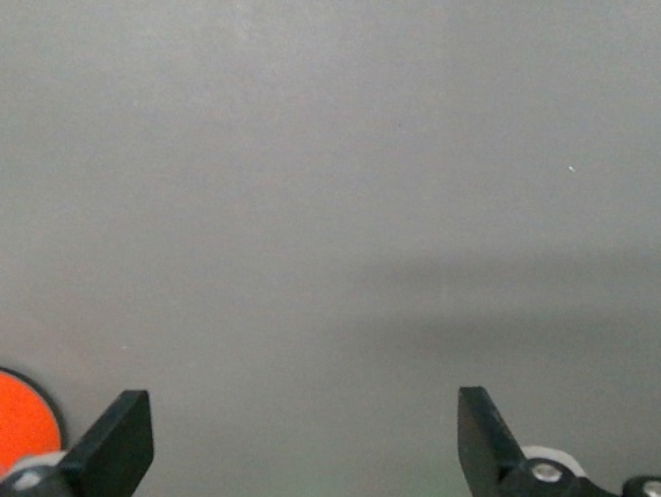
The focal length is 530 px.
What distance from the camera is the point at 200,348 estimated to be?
62.6 centimetres

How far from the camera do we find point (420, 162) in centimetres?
56.5

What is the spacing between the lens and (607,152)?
1.824 feet

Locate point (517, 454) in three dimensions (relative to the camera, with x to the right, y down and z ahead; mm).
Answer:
(42, 46, 118)

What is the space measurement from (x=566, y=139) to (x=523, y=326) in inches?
8.50

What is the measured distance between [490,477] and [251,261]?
0.50m

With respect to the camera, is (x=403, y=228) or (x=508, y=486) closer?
(x=508, y=486)

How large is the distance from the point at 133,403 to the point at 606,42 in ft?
1.88

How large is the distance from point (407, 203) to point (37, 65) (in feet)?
1.40

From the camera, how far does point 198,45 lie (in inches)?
21.44

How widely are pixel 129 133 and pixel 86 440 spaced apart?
1.649ft

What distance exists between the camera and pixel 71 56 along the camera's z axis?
1.810ft

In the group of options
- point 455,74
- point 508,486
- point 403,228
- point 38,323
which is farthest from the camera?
point 38,323

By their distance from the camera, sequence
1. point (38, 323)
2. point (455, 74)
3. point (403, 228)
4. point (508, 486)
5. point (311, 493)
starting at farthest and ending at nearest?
point (311, 493)
point (38, 323)
point (403, 228)
point (455, 74)
point (508, 486)

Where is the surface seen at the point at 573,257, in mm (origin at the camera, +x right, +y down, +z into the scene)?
(273, 10, 585)

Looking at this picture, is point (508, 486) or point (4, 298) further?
point (4, 298)

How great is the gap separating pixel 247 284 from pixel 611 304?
41.6 cm

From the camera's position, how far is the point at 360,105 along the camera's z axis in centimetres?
55.3

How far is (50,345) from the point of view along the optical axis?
2.074 feet

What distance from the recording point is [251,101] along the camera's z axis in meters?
0.56

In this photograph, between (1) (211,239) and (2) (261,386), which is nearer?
(1) (211,239)

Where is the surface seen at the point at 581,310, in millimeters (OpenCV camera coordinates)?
(288, 70, 599)

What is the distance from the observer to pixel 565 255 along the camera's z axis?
1.917 ft
